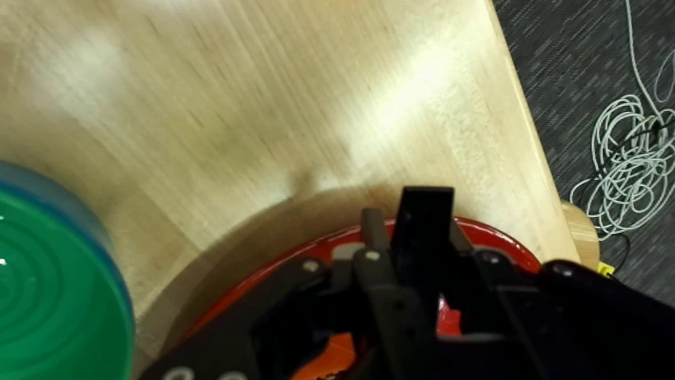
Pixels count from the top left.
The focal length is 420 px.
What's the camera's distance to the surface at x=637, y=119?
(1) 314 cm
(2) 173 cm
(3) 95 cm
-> (2) 173 cm
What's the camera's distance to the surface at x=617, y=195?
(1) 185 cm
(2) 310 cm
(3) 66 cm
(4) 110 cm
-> (1) 185 cm
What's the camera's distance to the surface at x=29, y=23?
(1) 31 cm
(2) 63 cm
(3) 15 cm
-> (3) 15 cm
